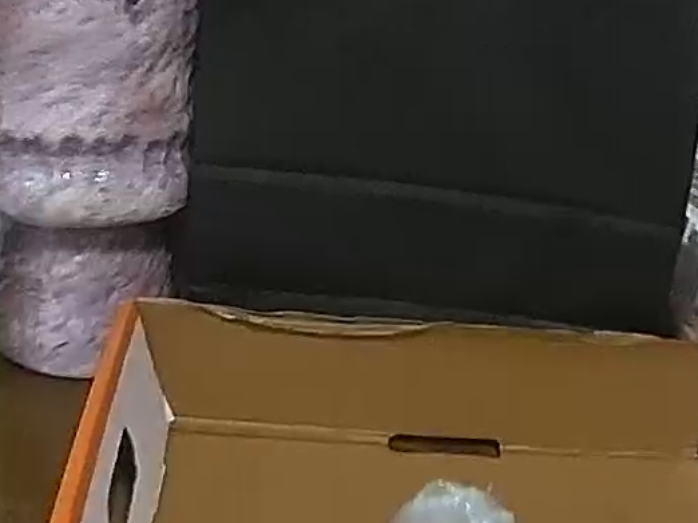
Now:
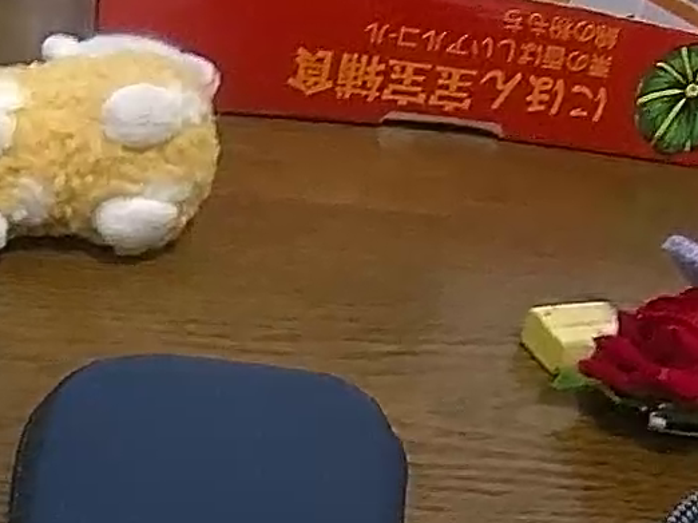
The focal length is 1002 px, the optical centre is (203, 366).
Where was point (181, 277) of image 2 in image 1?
out of view
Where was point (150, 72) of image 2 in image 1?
out of view
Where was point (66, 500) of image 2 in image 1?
out of view
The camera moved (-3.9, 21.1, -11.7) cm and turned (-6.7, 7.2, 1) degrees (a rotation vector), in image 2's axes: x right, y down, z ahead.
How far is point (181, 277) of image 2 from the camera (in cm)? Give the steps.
Same point in image 1: out of view, so can't triangulate
Estimated depth ~ 30.5 cm
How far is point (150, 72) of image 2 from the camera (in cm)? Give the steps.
Same point in image 1: out of view, so can't triangulate
Estimated depth ~ 28.9 cm
